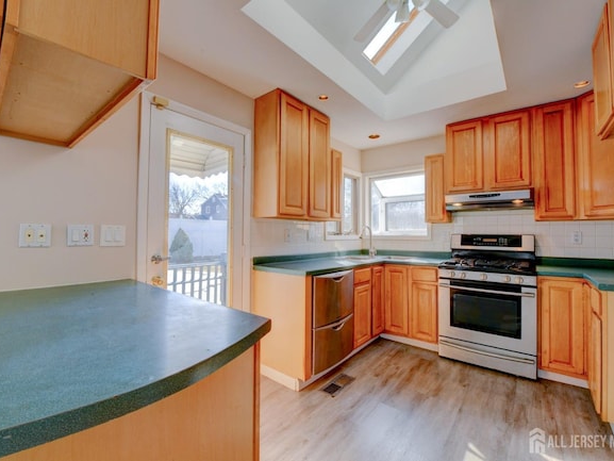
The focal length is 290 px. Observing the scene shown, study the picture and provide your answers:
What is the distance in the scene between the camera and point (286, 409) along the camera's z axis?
6.59 ft

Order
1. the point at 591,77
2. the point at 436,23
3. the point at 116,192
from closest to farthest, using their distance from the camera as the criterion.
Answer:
the point at 116,192 < the point at 591,77 < the point at 436,23

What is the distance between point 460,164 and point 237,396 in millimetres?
3091

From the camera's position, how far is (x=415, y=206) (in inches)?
147

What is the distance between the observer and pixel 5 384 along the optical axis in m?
0.50

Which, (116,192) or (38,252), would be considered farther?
(116,192)

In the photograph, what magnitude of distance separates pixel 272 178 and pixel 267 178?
6 centimetres

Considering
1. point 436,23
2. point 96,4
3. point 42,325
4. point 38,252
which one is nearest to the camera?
point 96,4

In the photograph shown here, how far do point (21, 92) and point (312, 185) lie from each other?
212cm

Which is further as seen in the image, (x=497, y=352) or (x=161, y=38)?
(x=497, y=352)

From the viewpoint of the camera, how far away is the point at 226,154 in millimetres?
2360

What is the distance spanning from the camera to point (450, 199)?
3.06 metres

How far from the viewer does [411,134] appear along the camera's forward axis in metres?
3.46

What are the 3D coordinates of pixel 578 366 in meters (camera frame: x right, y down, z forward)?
(2.09, 1.05, 2.31)

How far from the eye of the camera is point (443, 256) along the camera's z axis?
3.43 metres

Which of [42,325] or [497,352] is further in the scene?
[497,352]

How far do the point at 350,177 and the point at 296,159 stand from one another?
160 cm

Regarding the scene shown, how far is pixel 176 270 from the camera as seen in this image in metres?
2.01

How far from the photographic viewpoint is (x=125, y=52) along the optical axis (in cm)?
73

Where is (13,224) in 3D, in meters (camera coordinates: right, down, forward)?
(-1.36, -0.03, 1.34)

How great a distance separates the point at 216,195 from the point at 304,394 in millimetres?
1655

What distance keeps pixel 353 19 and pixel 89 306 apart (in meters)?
2.58

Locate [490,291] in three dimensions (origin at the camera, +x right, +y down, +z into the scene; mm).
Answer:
(1597, 530, 2600)
